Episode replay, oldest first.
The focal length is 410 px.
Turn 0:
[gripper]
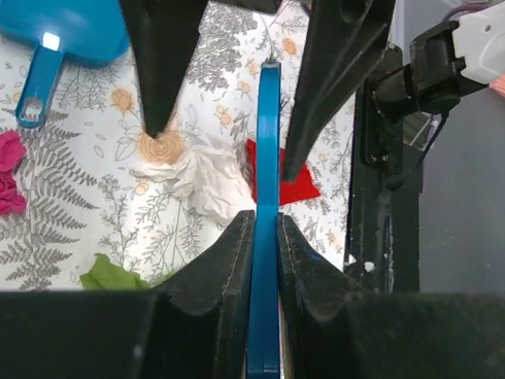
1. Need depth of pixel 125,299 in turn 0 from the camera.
0.034 m
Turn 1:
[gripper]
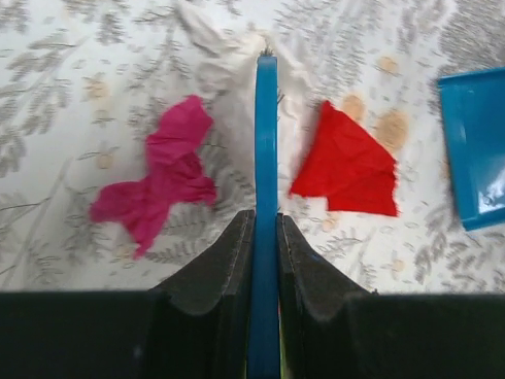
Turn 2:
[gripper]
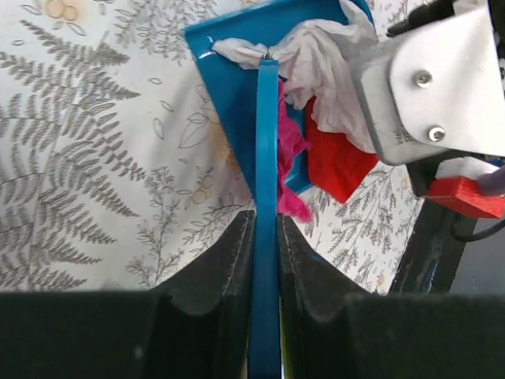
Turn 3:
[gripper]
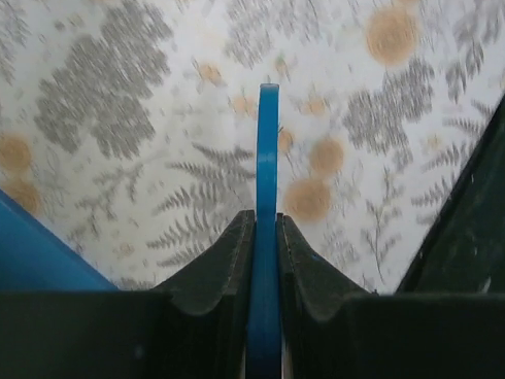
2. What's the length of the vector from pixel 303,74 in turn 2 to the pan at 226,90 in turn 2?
0.048 m
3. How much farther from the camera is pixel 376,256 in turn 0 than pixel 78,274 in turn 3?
0.156 m
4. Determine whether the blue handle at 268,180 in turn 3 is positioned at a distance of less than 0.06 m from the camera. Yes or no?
no
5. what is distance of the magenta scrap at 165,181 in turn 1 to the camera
0.246 m
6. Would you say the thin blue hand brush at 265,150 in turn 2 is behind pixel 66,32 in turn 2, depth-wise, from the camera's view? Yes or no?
no
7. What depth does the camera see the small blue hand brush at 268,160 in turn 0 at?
0.144 m
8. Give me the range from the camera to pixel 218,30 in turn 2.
0.232 m
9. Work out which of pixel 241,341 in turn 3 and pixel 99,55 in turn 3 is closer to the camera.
pixel 241,341 in turn 3
